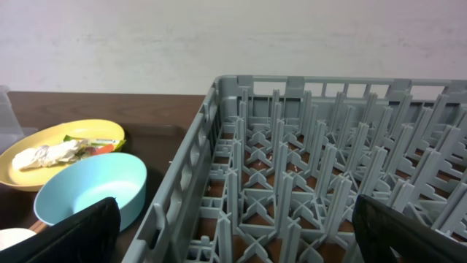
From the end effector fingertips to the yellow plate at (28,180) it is 39.5 cm.
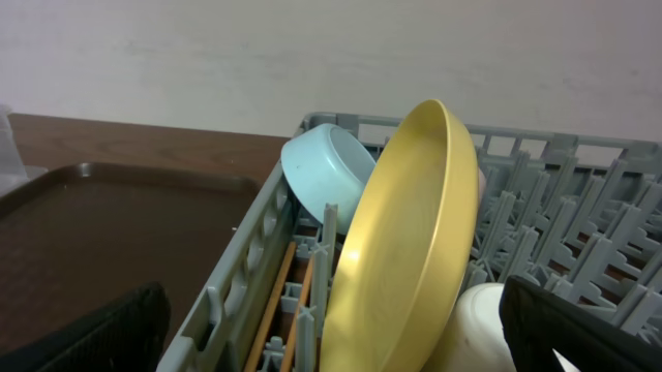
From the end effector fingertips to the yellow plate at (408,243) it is 14.8 cm.
